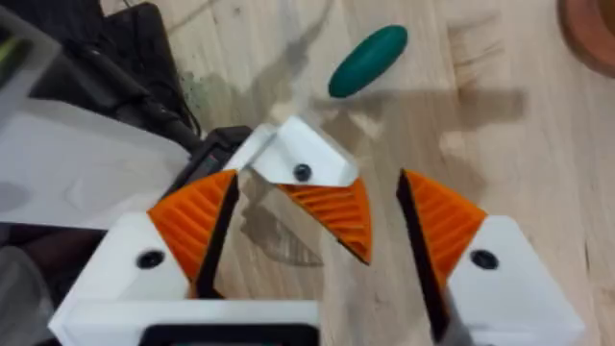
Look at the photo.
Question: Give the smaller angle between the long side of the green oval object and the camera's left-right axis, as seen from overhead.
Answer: about 43 deg

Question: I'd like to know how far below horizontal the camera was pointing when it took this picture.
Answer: about 72 deg

